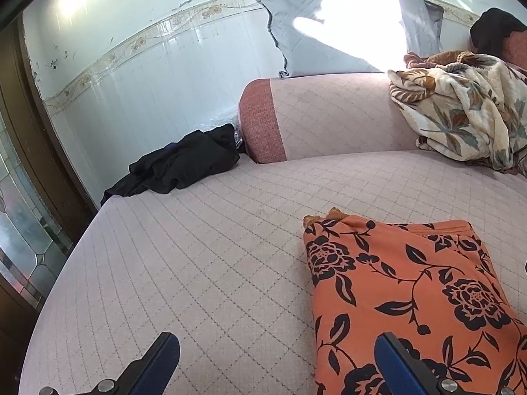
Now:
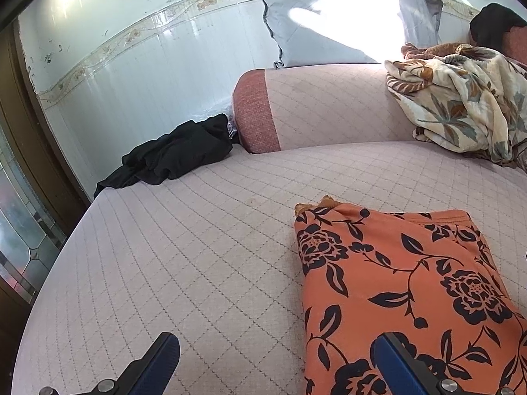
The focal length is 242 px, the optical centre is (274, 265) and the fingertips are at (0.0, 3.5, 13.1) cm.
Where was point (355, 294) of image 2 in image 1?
[363, 303]
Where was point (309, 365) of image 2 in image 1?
[320, 370]
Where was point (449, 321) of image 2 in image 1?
[450, 327]
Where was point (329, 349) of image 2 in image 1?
[339, 355]
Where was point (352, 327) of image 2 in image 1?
[360, 334]
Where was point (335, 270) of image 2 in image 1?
[344, 281]
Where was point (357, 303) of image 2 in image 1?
[364, 312]
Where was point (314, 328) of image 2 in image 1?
[324, 335]
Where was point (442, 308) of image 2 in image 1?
[444, 315]
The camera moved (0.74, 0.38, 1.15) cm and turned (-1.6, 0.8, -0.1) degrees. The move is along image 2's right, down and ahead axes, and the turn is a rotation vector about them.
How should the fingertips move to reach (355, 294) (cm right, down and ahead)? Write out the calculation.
Match in image 1: (363, 303)
Lens distortion: small
Corrected for the turn = (363, 303) rotated by (1.6, -0.8, 0.1) degrees = (359, 296)
Shift in x = 359 - 355 = 4 px, too small to triangulate
Estimated depth ≈ 17.7 cm
Right of the camera ≈ 6.2 cm
Down from the camera ≈ 2.1 cm
From the fingertips = (right, down, depth) - fingertips = (6.2, 2.1, 17.7) - (0.0, 3.5, 13.1) = (6.2, -1.4, 4.6) cm
Between the fingers? no
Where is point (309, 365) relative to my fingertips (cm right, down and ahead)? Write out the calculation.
Match in image 1: (320, 370)
Lens distortion: small
Corrected for the turn = (320, 370) rotated by (1.6, -0.8, 0.1) degrees = (316, 362)
Shift in x = 316 - 309 = 7 px, too small to triangulate
Estimated depth ≈ 16.1 cm
Right of the camera ≈ 2.5 cm
Down from the camera ≈ 7.1 cm
From the fingertips = (right, down, depth) - fingertips = (2.5, 7.1, 16.1) - (0.0, 3.5, 13.1) = (2.5, 3.6, 3.0) cm
Between the fingers? no
